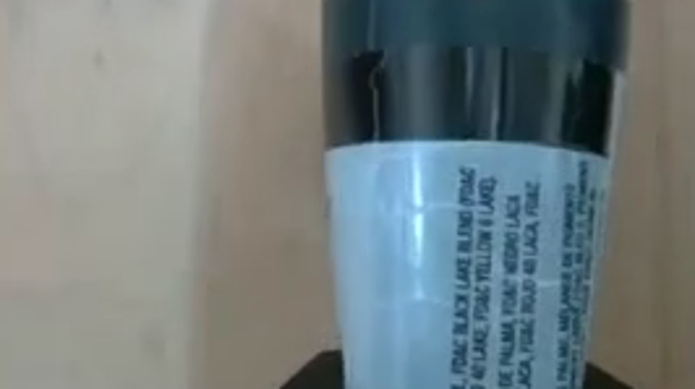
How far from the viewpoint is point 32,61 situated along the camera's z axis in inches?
4.77

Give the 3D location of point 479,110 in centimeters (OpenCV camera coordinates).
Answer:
(1.2, -0.7, 7.5)

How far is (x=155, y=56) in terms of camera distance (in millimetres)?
122

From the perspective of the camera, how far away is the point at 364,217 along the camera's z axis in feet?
0.265

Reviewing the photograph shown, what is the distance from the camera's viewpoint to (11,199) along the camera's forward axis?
0.119 metres

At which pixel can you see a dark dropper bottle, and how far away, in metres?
(466, 199), 0.075 metres

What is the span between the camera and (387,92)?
7.8cm

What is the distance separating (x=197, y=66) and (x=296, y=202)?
0.024m

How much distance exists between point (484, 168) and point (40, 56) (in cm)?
7.4

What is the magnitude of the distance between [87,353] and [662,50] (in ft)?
0.308

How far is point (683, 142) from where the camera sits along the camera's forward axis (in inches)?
4.89

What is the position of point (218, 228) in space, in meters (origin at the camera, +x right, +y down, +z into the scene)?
(-0.018, 0.005, 0.119)

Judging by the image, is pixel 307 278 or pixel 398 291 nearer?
pixel 398 291

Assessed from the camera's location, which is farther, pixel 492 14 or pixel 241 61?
pixel 241 61

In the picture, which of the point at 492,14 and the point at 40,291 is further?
the point at 40,291

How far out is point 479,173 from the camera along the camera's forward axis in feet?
0.247

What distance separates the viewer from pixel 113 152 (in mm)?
120
